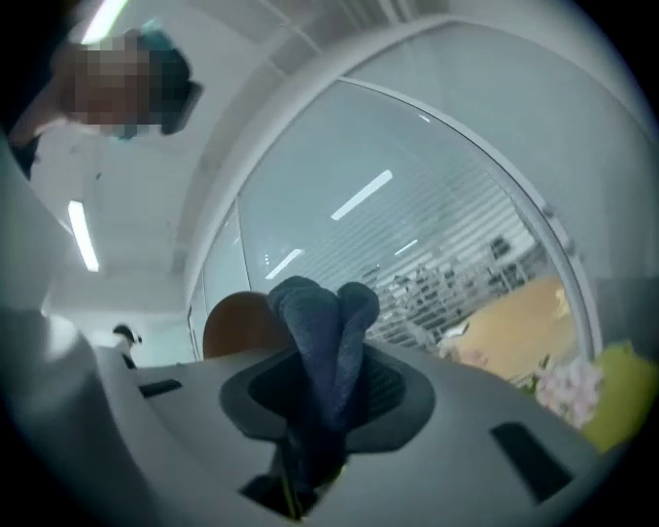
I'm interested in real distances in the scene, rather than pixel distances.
the spot at (206, 212) distance from the spot at (452, 201): 226.0 cm
the spot at (272, 144) camera range: 82.2 cm
line length the spot at (272, 144) to the spot at (285, 154): 24.0 cm
the spot at (285, 154) z-depth: 72.1 cm
the spot at (410, 294) depth: 35.5 cm
the spot at (206, 212) depth (from camera): 157.7 cm
farthest of the spot at (199, 247) and the spot at (358, 247): the spot at (199, 247)
